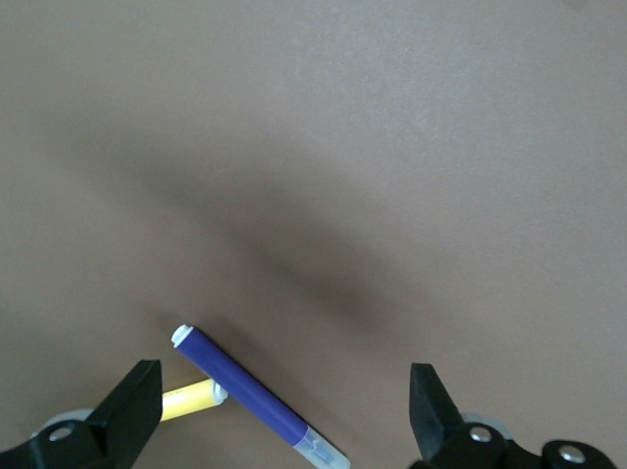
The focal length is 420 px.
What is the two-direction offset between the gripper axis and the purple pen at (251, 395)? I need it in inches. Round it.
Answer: left by 1 in / down by 2 in
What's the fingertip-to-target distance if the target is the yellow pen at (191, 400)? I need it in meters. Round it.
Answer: 0.12 m
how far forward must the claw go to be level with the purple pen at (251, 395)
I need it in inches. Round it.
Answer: 3 in
